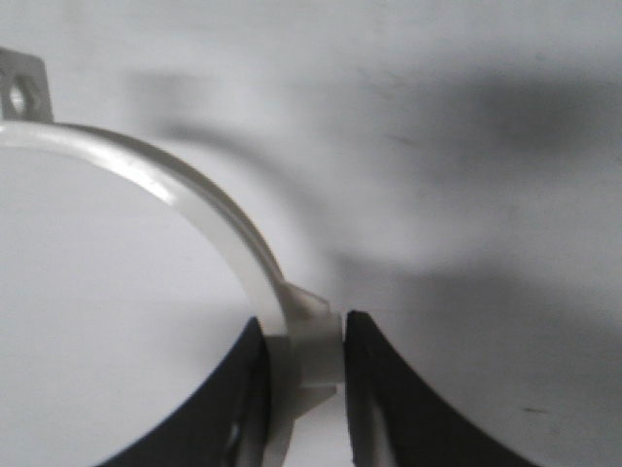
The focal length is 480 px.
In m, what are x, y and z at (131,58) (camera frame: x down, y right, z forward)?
(-0.051, -0.055, 0.151)

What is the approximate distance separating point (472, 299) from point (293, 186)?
6.7cm

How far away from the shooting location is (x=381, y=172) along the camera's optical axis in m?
0.15

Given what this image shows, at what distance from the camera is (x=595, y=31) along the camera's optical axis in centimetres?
13.5

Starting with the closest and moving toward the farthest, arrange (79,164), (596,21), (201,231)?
(201,231)
(596,21)
(79,164)

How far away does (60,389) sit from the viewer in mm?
175

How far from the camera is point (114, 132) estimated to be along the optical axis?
101mm

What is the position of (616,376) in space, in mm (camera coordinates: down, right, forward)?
(48, 97, 152)

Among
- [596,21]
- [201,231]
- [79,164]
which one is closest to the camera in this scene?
[201,231]

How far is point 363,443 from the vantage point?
0.07 metres

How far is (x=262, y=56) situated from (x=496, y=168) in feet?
0.26

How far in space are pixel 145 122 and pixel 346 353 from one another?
0.10m

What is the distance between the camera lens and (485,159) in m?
0.14

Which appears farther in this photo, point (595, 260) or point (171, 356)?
point (171, 356)

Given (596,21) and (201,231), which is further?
(596,21)

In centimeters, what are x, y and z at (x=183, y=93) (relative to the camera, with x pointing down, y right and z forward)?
(-4.0, -3.9, 15.1)

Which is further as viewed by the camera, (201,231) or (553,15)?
(553,15)

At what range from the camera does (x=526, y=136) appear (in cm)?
14.2

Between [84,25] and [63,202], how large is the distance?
5.7 cm

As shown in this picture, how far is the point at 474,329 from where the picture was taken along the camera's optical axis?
15.4 cm

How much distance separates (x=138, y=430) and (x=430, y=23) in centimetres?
16.8

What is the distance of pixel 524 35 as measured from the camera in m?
0.14

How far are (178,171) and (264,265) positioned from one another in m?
0.03
